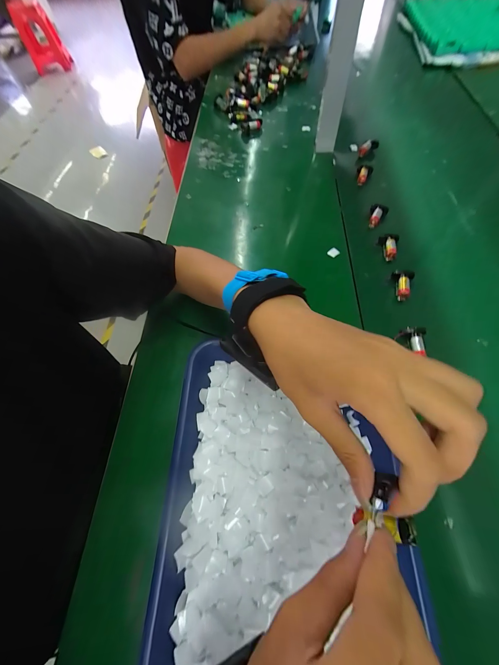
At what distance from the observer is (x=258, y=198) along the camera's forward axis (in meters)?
0.500

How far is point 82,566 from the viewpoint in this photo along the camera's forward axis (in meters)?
0.294

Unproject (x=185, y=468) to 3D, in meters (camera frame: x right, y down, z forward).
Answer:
(-0.075, 0.157, 0.280)

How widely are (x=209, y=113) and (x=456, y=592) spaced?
1.329 m

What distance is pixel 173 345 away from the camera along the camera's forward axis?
0.373m

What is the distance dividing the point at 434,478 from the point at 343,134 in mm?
840

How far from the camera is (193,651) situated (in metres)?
0.219

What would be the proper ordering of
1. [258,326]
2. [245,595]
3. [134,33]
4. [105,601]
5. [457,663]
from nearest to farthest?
1. [258,326]
2. [245,595]
3. [105,601]
4. [457,663]
5. [134,33]

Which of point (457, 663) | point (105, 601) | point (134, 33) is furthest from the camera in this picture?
point (134, 33)

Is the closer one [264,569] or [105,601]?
[264,569]

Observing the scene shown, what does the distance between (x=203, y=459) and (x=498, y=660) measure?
0.671 meters

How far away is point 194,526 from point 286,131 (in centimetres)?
82.5

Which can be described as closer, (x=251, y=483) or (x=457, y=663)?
(x=251, y=483)

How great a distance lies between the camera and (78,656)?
0.793 ft

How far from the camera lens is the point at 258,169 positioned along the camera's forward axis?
1.822 ft

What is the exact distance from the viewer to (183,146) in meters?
1.082

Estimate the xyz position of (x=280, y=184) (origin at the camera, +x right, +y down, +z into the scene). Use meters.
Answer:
(0.070, -0.330, 0.540)

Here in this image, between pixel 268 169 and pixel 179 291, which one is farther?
pixel 268 169

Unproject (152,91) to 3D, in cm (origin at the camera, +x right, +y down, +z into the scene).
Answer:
(-39.2, -97.0, 97.5)

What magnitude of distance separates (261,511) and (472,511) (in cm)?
68.1

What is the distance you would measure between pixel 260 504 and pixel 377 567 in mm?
176

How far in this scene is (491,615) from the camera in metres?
0.474

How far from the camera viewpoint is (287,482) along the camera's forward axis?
0.272 metres
